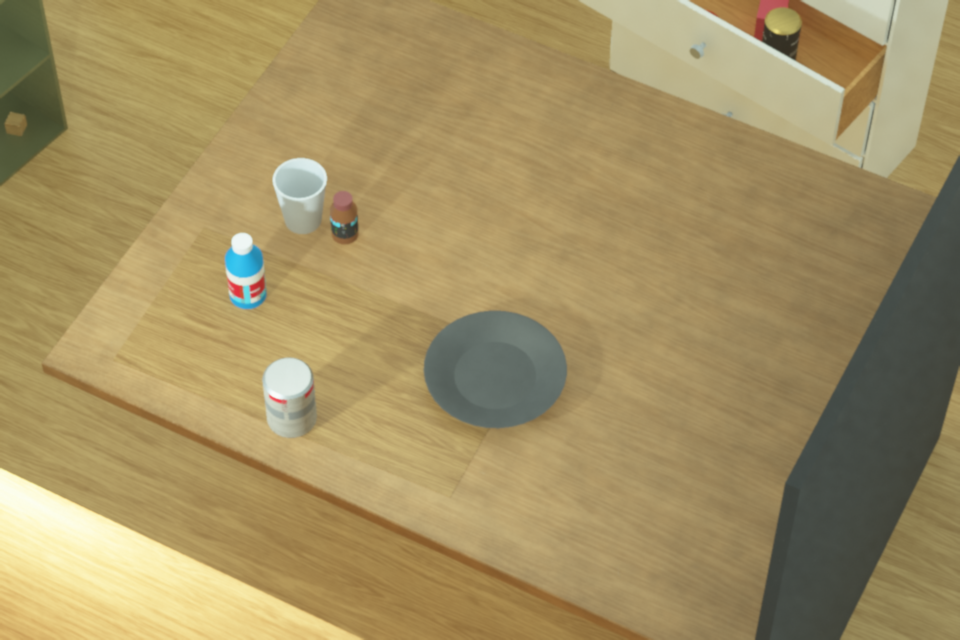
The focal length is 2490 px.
The image puts the cup at <301, 194> at a depth of 3.9 metres.
distance from the surface at <397, 317> to the bottle at <344, 218> is roughly 0.2 metres
From the lens, the can at <290, 397> is about 3.6 metres away.
Along the camera's viewing axis, the surface at <469, 357> is 3.8 metres out.
The camera sees the surface at <301, 494> at a depth of 4.4 metres.
Measured in 3D, the distance from the cup at <301, 194> to the can at <290, 397> is 0.4 metres.
Looking through the camera, the bottle at <344, 218> is about 3.8 metres away.
The surface at <955, 302> and the surface at <723, 264> sit about 0.4 metres from each other.
